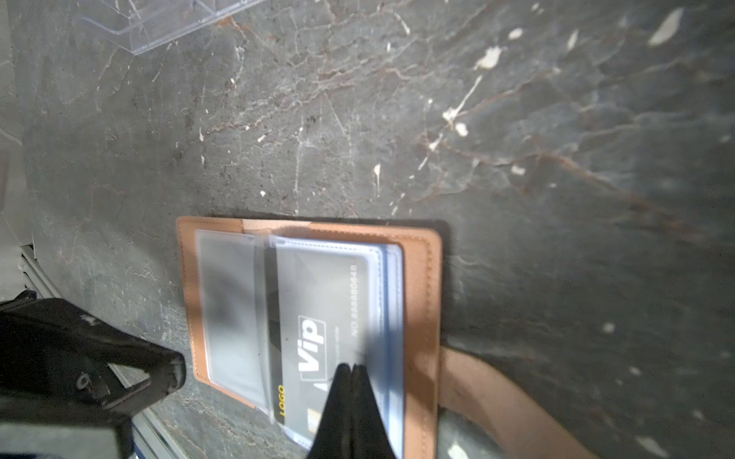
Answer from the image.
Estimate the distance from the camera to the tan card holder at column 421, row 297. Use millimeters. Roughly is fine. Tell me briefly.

Estimated at 93 mm.

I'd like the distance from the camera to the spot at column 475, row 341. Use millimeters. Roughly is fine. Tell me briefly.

Around 90 mm.

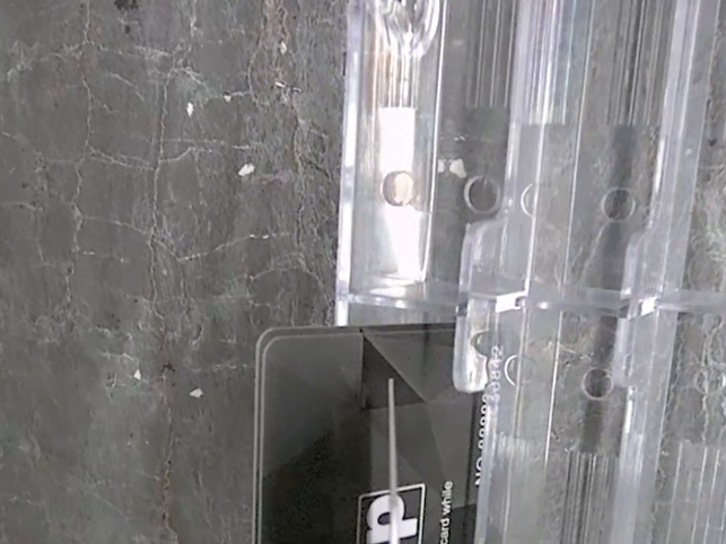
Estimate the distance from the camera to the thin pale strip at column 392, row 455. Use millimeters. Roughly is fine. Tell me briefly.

Estimated at 135 mm.

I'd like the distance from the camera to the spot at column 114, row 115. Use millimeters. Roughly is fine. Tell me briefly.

Around 268 mm.

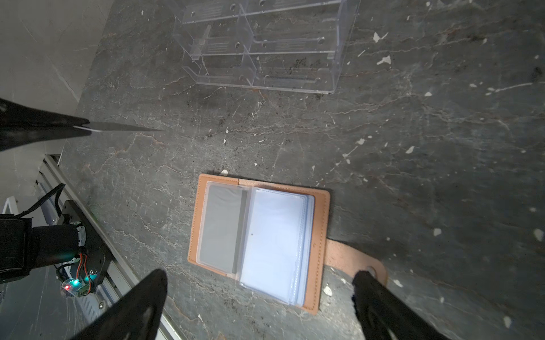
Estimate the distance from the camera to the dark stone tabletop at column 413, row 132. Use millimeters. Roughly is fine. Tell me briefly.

Estimated at 159 mm.

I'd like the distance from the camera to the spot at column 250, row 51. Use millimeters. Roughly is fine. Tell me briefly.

Around 245 mm.

